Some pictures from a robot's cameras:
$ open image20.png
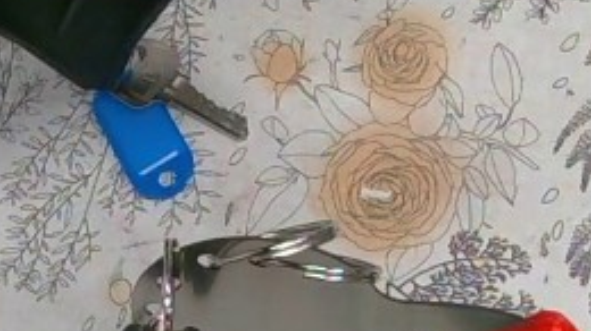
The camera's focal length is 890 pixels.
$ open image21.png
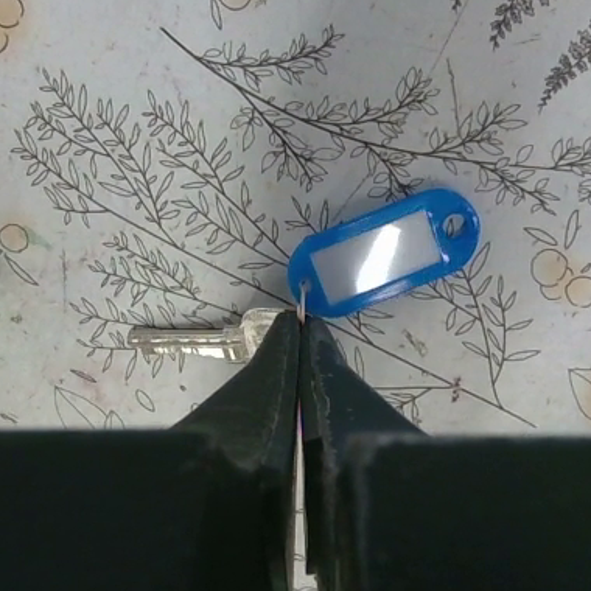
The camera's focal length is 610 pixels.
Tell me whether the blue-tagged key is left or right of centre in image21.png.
right
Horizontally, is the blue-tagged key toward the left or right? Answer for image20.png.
left
